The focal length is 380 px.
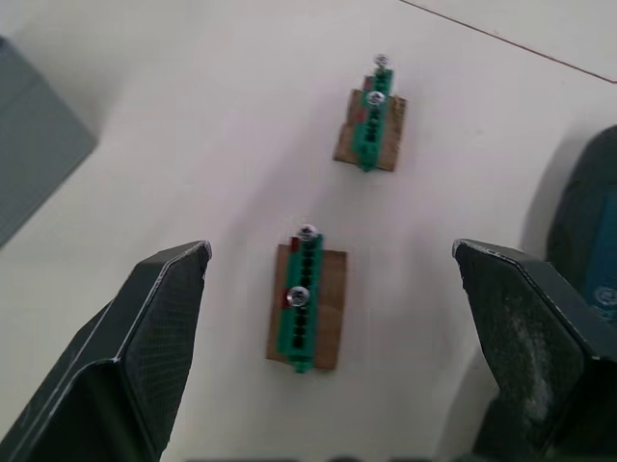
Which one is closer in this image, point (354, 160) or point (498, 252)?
point (498, 252)

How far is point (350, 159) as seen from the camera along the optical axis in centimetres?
15.6

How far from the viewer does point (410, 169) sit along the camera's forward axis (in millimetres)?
153

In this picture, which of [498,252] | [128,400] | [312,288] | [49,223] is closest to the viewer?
[128,400]

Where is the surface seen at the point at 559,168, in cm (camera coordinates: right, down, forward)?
(10.1, -2.4, 14.8)

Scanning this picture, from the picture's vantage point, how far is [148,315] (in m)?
0.064

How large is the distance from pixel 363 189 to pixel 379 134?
22 mm

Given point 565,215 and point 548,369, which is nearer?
point 548,369

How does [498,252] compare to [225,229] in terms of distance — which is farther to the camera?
[225,229]

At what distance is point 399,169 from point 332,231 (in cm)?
3.9

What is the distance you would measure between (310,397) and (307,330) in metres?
0.023

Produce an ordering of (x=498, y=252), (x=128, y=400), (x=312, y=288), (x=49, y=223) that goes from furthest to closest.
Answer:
(x=49, y=223), (x=312, y=288), (x=498, y=252), (x=128, y=400)

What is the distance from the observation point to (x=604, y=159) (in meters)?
0.131

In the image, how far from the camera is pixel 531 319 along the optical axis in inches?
2.64

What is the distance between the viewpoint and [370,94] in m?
0.151

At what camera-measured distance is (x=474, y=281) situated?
0.303 feet

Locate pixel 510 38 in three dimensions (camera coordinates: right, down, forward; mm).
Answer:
(98, -92, 178)

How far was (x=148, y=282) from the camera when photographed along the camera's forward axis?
0.070m

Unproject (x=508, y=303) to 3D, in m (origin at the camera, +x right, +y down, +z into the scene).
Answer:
(0.040, 0.015, 0.075)

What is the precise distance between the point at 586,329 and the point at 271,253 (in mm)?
103

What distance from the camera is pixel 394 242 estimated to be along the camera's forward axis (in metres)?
0.140

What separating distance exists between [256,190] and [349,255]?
0.158 feet

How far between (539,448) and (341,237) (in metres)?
0.091
